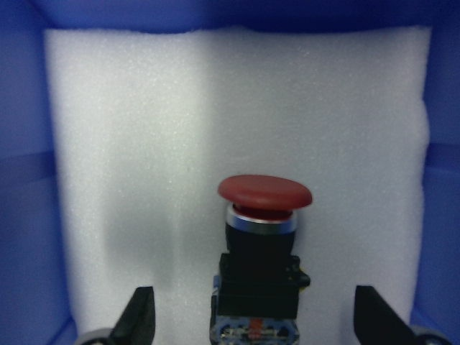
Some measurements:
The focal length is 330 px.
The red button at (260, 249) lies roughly 1.5 in from the fingertips.
